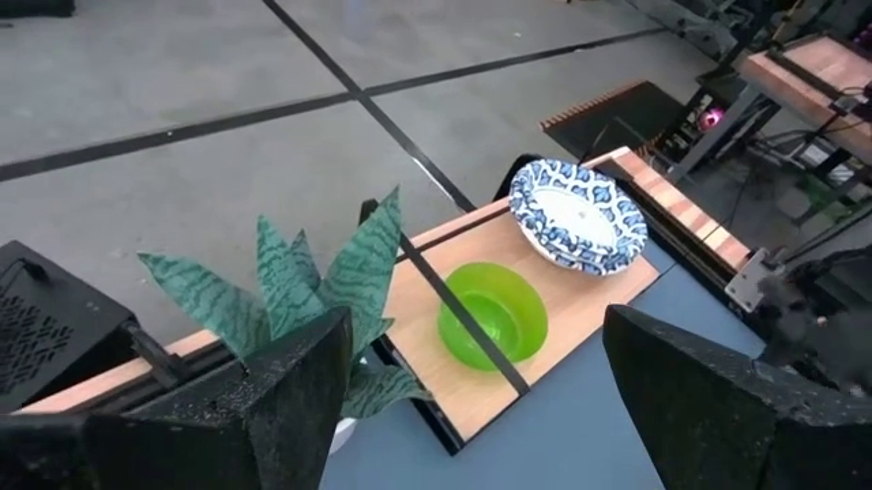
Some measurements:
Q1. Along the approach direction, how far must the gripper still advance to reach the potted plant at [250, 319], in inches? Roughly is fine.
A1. 7 inches.

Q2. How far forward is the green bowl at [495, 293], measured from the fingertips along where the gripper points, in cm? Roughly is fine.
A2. 39 centimetres.

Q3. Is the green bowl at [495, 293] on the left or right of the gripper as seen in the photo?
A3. Right.

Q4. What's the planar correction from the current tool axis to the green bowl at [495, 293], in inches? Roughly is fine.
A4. Right 2 inches / down 7 inches.

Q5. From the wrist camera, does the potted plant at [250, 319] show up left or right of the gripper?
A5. Left.

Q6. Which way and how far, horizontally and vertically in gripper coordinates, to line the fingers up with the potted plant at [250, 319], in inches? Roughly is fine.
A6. Left 6 inches / down 4 inches.

